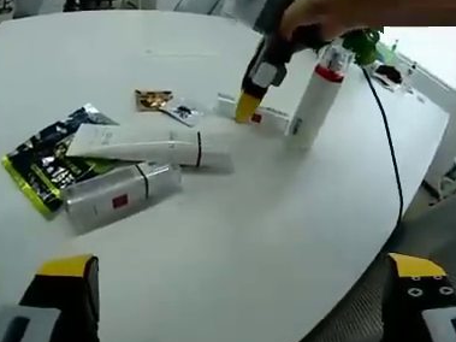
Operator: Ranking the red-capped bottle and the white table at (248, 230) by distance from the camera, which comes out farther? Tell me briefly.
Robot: the red-capped bottle
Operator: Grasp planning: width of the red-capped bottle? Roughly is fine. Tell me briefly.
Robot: Probably around 5 centimeters.
